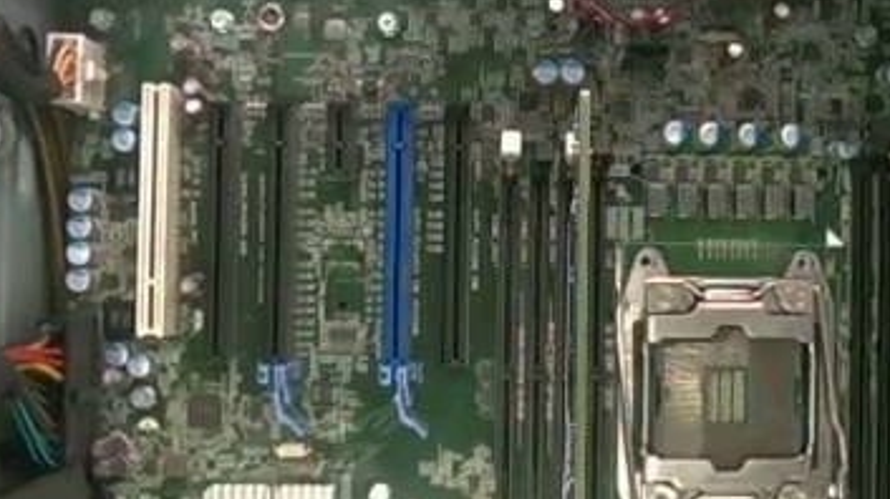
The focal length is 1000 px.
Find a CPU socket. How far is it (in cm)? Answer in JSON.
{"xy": [727, 361], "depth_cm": 34.8}
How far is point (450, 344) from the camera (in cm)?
34.1
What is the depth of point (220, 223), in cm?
34.2
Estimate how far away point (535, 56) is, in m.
0.352
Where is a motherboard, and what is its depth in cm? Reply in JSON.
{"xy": [487, 286], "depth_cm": 34.8}
